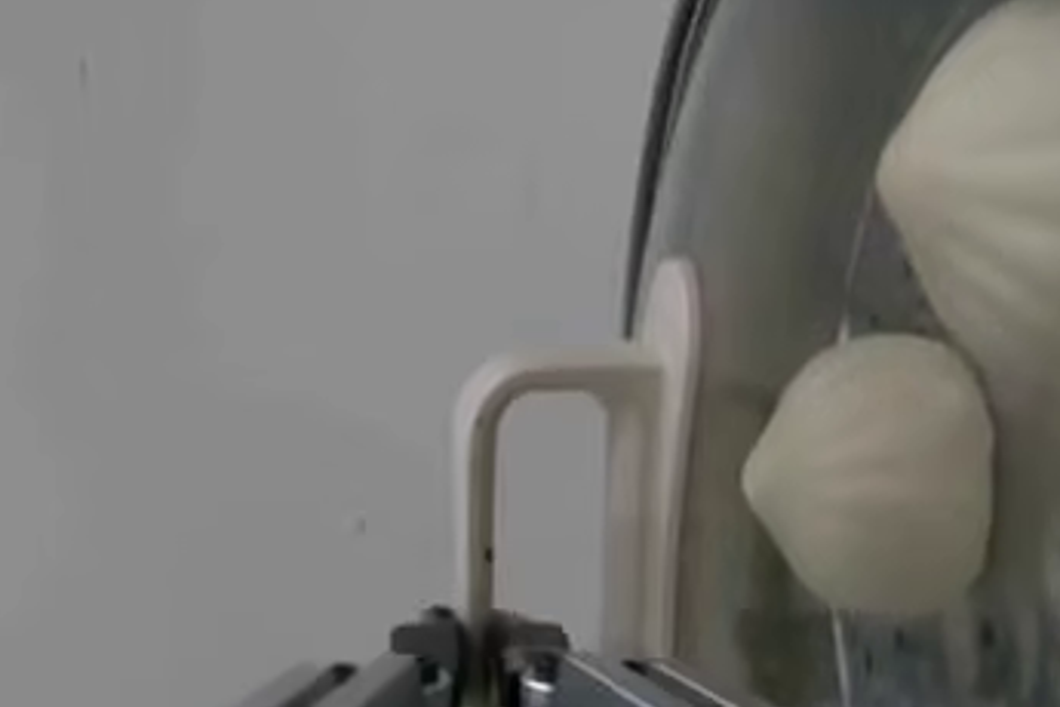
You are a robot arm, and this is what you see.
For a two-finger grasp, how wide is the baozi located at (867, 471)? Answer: around 6.2 cm
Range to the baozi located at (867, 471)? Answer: around 25.0 cm
